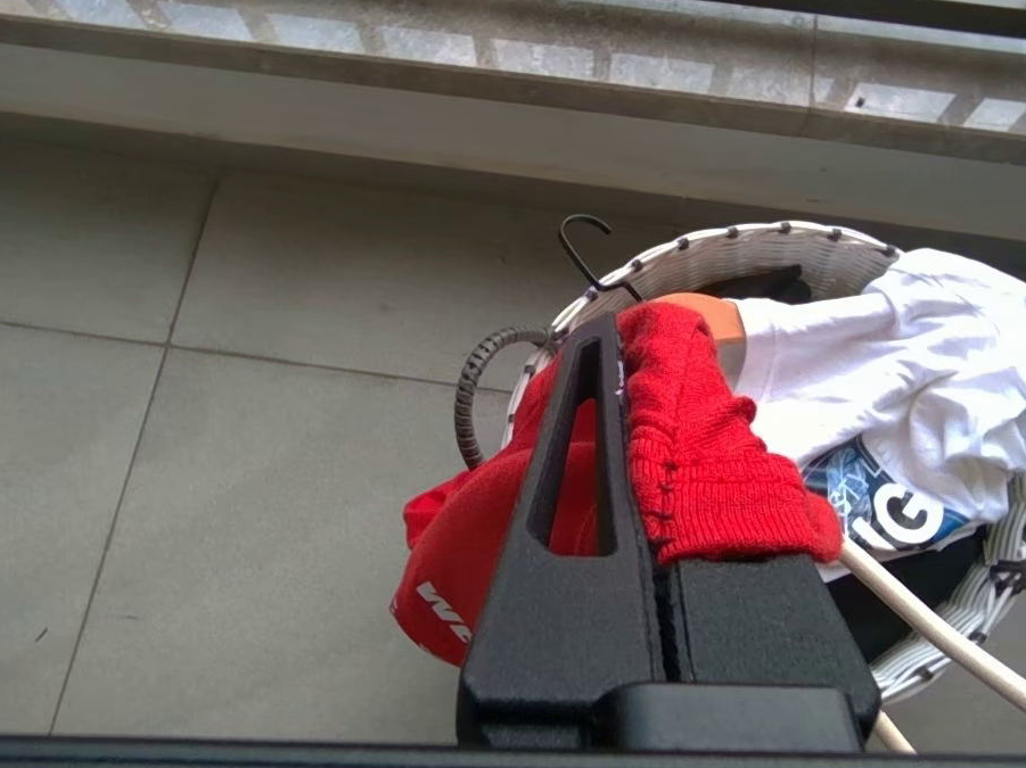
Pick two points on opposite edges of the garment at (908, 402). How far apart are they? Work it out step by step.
True size ~ 18.9 cm
Endpoints: (874, 281), (947, 540)
Apparent size = sqrt((947 - 874)**2 + (540 - 281)**2) = 269 px
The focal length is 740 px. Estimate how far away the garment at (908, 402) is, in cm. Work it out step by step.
Distance = focal length * true size / apparent size = 740 * 18.9 / 269 = 52.0 cm
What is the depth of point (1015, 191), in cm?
75.5
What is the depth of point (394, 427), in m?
0.88
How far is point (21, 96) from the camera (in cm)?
87.3
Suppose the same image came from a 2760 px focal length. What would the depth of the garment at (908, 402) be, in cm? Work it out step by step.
Distance = focal length * true size / apparent size = 2760 * 18.9 / 269 = 193.9 cm
